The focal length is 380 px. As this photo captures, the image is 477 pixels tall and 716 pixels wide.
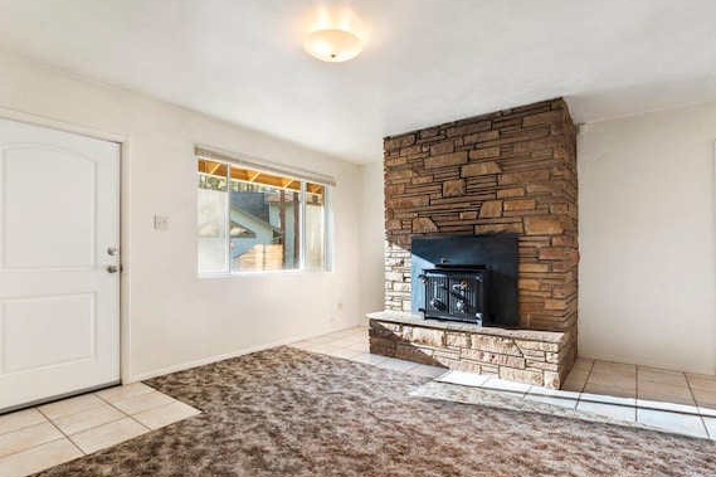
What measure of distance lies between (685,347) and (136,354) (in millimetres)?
4730

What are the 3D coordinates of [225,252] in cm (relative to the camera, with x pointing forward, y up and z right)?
(391, -14, -135)

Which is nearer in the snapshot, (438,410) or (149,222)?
(438,410)

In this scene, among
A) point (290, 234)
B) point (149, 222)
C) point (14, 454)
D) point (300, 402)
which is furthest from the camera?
point (290, 234)

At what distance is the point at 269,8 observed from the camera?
208cm

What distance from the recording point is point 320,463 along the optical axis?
1.87 metres

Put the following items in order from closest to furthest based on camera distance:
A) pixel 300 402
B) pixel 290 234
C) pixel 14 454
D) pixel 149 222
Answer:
pixel 14 454, pixel 300 402, pixel 149 222, pixel 290 234

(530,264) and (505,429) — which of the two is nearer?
(505,429)

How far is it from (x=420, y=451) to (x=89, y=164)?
3053 mm

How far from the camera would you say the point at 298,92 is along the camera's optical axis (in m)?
3.14

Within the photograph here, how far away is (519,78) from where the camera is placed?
293 cm

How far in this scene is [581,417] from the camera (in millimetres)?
2438

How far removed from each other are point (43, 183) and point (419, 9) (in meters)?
2.73

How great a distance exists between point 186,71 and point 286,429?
2523 millimetres

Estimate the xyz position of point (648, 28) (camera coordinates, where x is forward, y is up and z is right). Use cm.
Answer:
(229, 121, 168)

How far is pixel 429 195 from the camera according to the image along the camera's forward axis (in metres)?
4.01

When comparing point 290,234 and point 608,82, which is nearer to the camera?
point 608,82

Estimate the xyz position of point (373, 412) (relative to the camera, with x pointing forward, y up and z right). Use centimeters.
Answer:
(250, -114, 10)

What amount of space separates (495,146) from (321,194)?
2384 millimetres

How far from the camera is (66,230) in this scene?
277 centimetres

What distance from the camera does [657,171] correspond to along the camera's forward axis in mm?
3581

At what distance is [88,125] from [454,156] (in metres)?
3.14

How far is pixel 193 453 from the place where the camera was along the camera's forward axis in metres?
1.97
